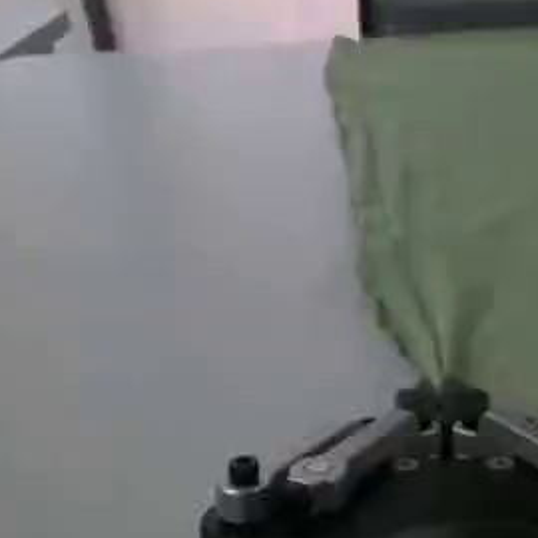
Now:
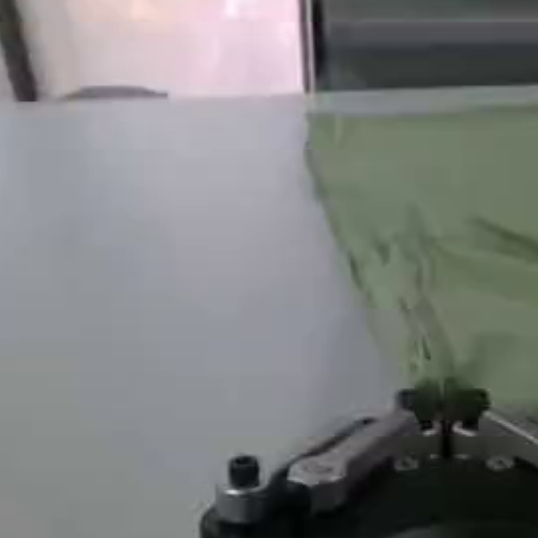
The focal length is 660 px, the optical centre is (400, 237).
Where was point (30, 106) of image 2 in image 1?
[105, 55]
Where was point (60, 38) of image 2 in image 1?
[139, 8]
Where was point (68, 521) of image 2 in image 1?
[110, 325]
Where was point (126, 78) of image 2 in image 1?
[198, 45]
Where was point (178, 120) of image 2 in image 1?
[224, 64]
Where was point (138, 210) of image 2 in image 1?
[182, 131]
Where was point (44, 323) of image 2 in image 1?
[103, 208]
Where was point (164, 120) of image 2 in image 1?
[212, 64]
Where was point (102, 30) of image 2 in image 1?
[176, 0]
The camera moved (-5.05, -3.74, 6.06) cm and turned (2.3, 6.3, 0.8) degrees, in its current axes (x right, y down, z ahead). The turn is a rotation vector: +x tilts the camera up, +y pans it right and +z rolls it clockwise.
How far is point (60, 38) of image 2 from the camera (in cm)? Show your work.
Same point in image 1: (139, 8)
Lens distortion: small
Without the rotation = (139, 8) rotated by (-2.3, -6.3, -0.8) degrees = (52, 31)
Disparity in x = 52 - 60 = -8 px, too small to triangulate
Estimated depth ≈ 156.2 cm
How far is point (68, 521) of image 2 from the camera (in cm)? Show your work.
Same point in image 1: (110, 325)
Lens distortion: small
Without the rotation = (110, 325) rotated by (-2.3, -6.3, -0.8) degrees = (18, 363)
Disparity in y = 363 - 521 = -158 px
Pixels from centre = 363 - 237 = 126 px
Depth = (focal length * move down - pixels from centre * move ahead) / disparity = (660 * (-3.74) - 126 * 6.06) / (-158) = (-2468.4 - 763.56) / (-158) = -3231.96 / (-158) = 20.5 cm
